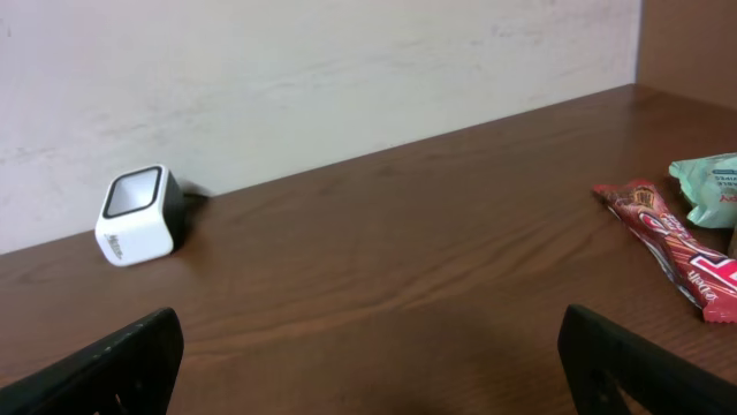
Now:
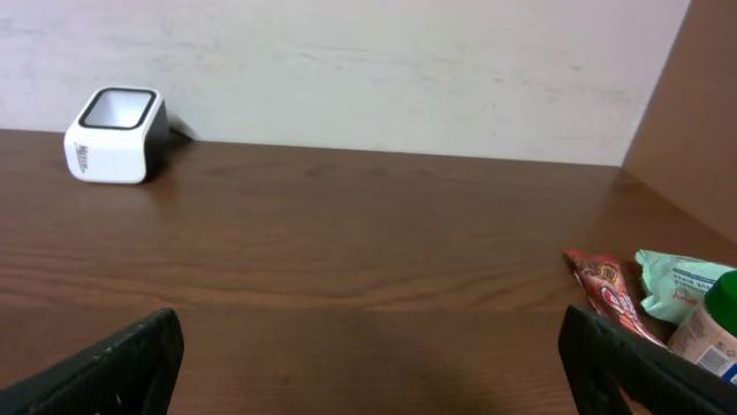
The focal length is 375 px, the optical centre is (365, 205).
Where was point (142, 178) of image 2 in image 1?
[171, 247]
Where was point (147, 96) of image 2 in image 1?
[155, 172]
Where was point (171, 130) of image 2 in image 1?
[185, 195]
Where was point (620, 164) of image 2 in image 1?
[632, 80]
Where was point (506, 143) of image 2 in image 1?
[504, 100]
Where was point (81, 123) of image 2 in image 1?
[105, 216]
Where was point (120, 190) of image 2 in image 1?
[156, 265]
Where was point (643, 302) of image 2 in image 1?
[689, 216]
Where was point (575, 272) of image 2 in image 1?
[608, 206]
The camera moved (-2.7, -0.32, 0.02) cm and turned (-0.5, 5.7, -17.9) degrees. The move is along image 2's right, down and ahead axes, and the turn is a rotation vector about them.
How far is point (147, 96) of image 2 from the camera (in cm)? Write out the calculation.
Match in image 1: (155, 172)
Lens distortion: small
Corrected for the turn = (155, 172) rotated by (0.5, -5.7, 17.9) degrees = (126, 94)
Shift in x = 126 - 147 = -21 px
Pixels from centre = 126 - 365 = -239 px
Depth = (focal length * move right - pixels from centre * move ahead) / shift = (375 * (-2.7) - (-239) * 0.02) / (-21) = (-1012.5 - (-4.78)) / (-21) = -1007.72 / (-21) = 48.0 cm
